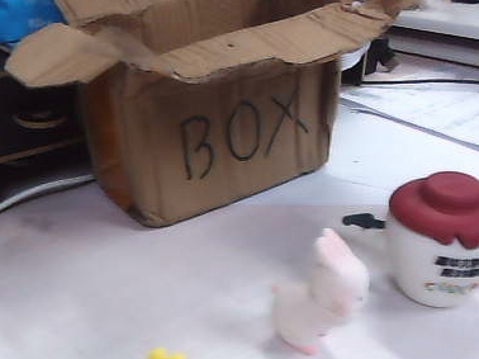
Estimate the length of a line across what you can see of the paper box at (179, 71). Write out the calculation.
Real span: about 23.5 cm
Endpoints: (66, 18), (328, 141)
Apparent span = sqrt((328 - 66)^2 + (141 - 18)^2) = 289 px
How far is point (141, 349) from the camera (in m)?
0.33
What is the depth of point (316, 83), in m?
0.46
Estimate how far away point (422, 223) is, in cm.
31.0
